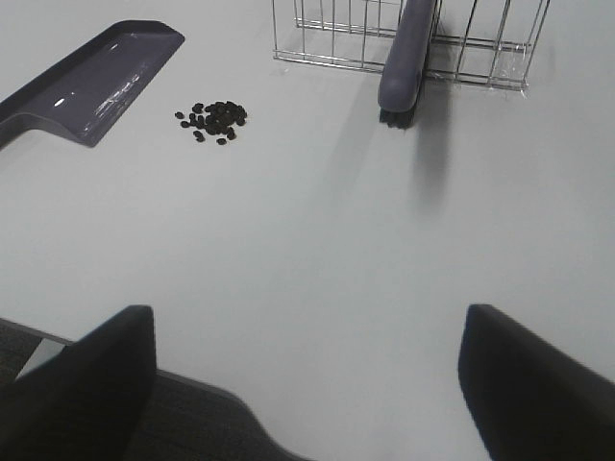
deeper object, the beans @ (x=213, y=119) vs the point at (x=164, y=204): beans @ (x=213, y=119)
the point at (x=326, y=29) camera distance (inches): 25.2
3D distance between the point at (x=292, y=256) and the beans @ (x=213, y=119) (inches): 8.0
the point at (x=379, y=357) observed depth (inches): 13.8
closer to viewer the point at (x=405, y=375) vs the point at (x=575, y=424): point at (x=575, y=424)
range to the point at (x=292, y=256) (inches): 16.1
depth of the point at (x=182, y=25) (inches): 25.9
